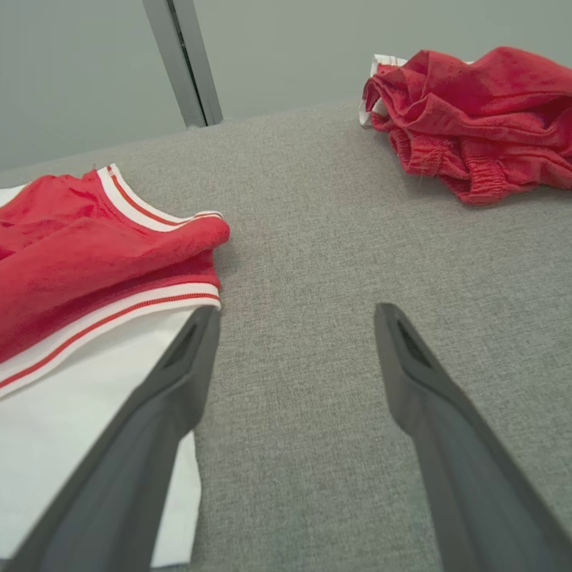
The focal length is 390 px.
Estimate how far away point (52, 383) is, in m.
0.188
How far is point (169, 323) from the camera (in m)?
0.197
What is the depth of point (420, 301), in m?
0.196
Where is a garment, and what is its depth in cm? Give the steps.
Pixel: (502, 124)
Endpoints: (519, 49), (524, 190)
Size in pixels = sqrt((524 - 519)^2 + (190 - 49)^2) = 141 px
Physical size ≈ 7.7 cm
Depth = focal length * physical size / size in pixels = 390 * 7.7 / 141 = 21.3 cm
